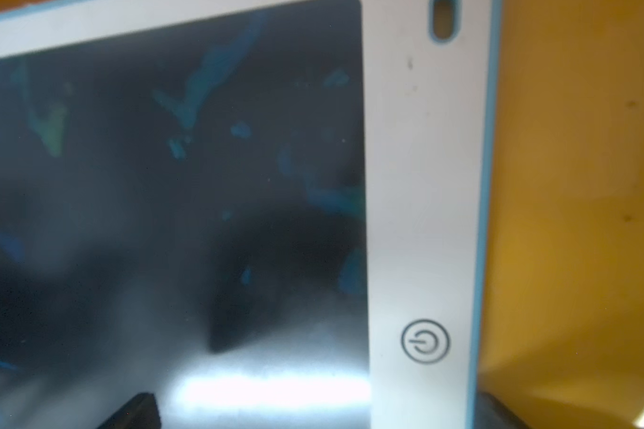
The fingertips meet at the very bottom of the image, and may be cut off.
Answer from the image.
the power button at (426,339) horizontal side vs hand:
Right.
